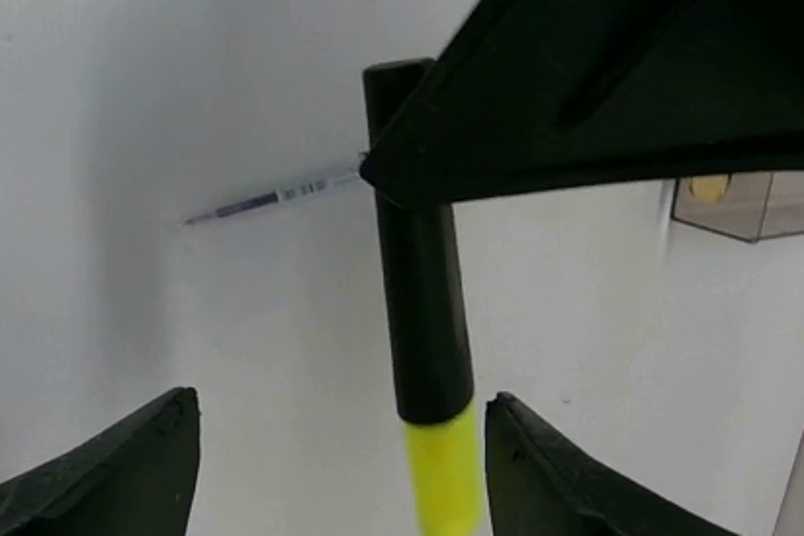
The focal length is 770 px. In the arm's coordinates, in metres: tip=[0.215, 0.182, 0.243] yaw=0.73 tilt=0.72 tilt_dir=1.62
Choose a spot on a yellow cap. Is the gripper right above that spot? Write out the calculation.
Yellow cap: at (441, 450)
Going straight down, the gripper lands at: (108, 202)
Gap right in the image: about 0.027 m
Gap up in the image: about -0.018 m
Image right, in the arm's axes = (cos(yaw), sin(yaw)) = (cos(0.73), sin(0.73)) = (0.745, 0.667)
Image up, in the arm's axes = (-sin(yaw), cos(yaw)) = (-0.667, 0.745)
Move = gap right * image right + gap up * image up = 0.027 * (0.745, 0.667) + (-0.018) * (-0.667, 0.745) = (0.032, 0.005) m
New position = tip + move = (0.215, 0.182) + (0.032, 0.005) = (0.247, 0.187) m
Distance to move = sqrt(0.032^2 + 0.005^2) = 0.032 m
Lined up (within 0.02 m)? 0.032 >= 0.02, so no
